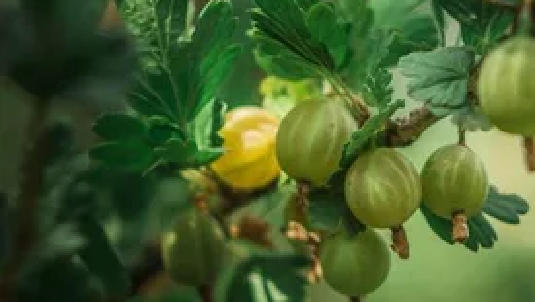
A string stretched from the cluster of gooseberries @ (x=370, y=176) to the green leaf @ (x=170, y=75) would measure five centimetres.
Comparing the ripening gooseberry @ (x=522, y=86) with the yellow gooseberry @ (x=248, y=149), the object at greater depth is the yellow gooseberry.
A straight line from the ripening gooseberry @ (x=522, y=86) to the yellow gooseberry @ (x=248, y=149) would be seven centimetres long.
